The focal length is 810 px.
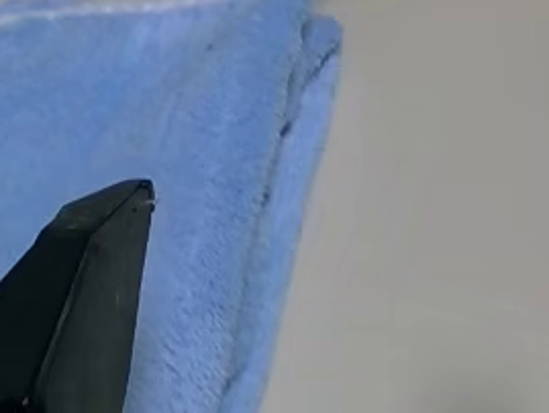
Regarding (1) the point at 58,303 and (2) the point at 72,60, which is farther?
(2) the point at 72,60

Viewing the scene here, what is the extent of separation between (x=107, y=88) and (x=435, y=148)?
10.6cm

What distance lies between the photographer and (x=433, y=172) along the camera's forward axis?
0.786ft

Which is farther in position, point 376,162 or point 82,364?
point 376,162

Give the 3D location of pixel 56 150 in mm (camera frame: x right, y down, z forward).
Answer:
(-66, -17, 247)

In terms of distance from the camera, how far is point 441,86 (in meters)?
0.265

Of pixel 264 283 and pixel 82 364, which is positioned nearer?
pixel 82 364

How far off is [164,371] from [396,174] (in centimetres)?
9.3

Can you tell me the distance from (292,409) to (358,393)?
0.016m

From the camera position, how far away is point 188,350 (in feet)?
0.626

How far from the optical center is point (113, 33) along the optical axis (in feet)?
0.900

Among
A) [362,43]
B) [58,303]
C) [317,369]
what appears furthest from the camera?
[362,43]

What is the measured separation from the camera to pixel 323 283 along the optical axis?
0.217 m

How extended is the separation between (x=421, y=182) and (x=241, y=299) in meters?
0.068

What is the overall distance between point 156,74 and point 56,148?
0.130 feet

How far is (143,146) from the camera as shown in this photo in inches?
9.29

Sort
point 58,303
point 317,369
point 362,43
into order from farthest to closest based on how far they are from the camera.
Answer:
point 362,43
point 317,369
point 58,303

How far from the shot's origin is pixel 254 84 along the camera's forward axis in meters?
0.233

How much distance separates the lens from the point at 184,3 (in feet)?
0.910

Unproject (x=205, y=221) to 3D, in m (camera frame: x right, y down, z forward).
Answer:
(-0.018, 0.004, 0.210)

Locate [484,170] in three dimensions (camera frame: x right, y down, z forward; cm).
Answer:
(6.3, -1.1, 23.8)

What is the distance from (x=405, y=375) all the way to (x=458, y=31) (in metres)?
0.137

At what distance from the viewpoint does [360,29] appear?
288 mm
